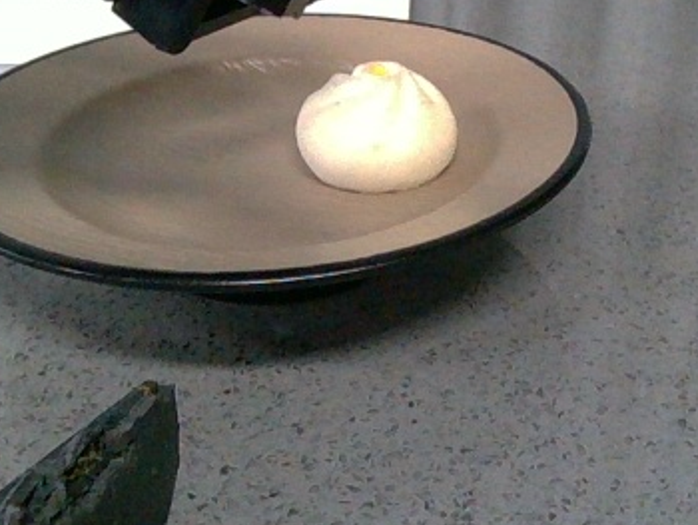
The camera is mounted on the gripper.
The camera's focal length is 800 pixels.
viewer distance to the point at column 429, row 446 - 208mm.
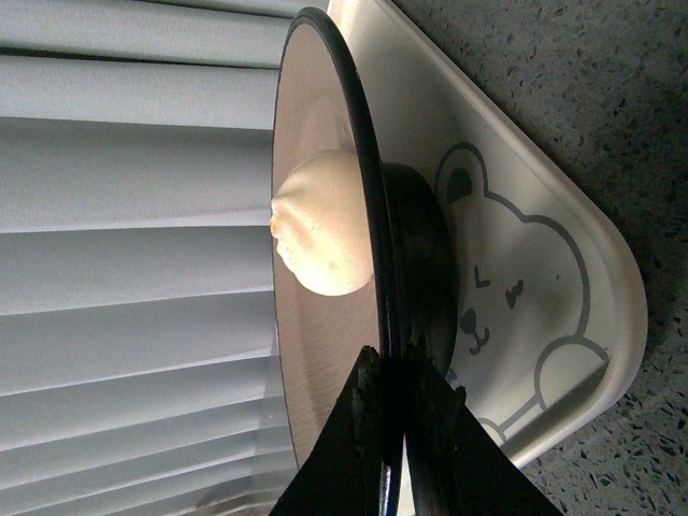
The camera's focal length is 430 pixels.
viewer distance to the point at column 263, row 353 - 636mm.
